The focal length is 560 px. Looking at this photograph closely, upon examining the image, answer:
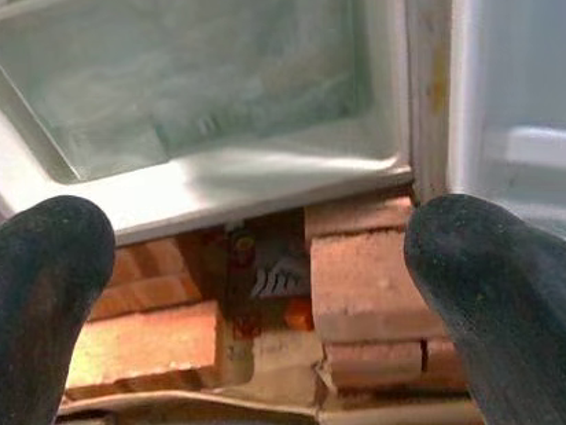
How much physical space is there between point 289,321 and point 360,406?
163 millimetres

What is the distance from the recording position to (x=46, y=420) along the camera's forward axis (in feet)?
0.247

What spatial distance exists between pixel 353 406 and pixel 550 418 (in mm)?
578

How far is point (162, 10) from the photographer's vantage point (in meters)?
0.502

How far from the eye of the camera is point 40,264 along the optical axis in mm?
72

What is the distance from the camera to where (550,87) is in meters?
0.328

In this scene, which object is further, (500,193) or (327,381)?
(327,381)

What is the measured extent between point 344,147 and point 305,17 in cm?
14.2

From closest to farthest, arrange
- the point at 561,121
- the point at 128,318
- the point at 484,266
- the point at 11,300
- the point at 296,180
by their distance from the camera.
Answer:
the point at 11,300 → the point at 484,266 → the point at 561,121 → the point at 296,180 → the point at 128,318

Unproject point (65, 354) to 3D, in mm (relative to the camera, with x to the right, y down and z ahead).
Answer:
(-33, 22, 84)

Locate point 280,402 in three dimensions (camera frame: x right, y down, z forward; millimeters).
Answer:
(-4, 209, 628)

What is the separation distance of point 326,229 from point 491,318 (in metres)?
0.514

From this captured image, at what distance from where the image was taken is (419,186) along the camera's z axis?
544 mm

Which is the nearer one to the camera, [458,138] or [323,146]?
[458,138]

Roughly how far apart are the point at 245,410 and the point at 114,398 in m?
0.158

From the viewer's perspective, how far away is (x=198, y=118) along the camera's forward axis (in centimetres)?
59.9

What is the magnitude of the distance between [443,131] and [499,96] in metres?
0.118

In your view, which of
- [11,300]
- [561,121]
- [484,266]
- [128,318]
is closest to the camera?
[11,300]

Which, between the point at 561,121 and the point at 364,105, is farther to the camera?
the point at 364,105

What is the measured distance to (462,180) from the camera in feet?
1.287

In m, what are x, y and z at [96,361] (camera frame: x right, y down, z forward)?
(-0.233, 0.185, 0.685)

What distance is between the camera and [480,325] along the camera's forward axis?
0.283 ft

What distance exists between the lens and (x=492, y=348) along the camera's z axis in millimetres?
84
